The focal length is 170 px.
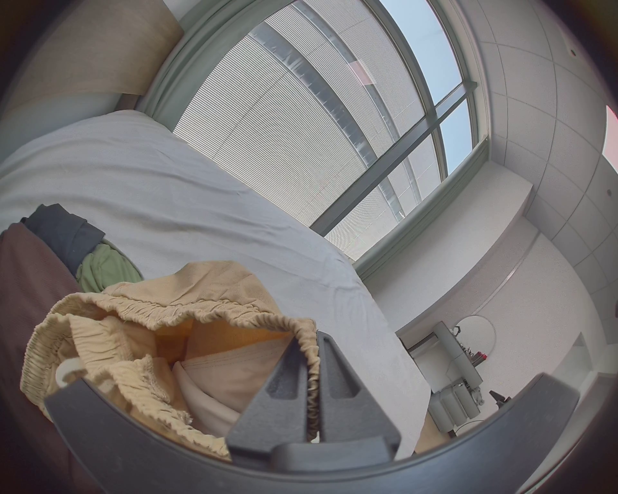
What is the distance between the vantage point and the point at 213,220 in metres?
0.464

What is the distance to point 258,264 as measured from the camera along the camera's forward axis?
491mm

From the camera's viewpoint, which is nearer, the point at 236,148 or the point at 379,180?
the point at 236,148

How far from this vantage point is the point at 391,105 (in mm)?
1047

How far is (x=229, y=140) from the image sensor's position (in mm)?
876

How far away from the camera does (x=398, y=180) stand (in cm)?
149.6

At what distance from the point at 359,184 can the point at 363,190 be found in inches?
3.24

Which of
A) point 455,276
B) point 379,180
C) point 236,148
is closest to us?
point 236,148

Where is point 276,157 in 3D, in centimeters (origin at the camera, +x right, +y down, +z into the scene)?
(-22.6, -62.8, 106.9)

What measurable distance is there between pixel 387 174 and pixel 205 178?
4.554ft

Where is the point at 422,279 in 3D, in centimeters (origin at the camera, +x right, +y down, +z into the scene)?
(137.2, 38.4, 176.1)

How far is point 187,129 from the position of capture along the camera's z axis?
0.723m

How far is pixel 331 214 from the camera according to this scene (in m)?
1.504

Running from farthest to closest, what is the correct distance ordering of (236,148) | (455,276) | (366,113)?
(455,276)
(366,113)
(236,148)

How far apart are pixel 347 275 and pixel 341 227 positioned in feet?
1.826

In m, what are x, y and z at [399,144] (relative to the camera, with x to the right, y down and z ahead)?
(0.836, -0.945, 1.267)

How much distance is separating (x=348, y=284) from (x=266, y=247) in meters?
0.658

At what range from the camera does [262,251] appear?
56.8cm

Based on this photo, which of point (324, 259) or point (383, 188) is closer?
point (324, 259)

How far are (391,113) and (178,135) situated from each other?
1607mm

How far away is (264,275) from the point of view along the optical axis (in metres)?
0.478

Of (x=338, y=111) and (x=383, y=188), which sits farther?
(x=383, y=188)

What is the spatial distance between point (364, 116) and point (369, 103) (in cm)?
11.7
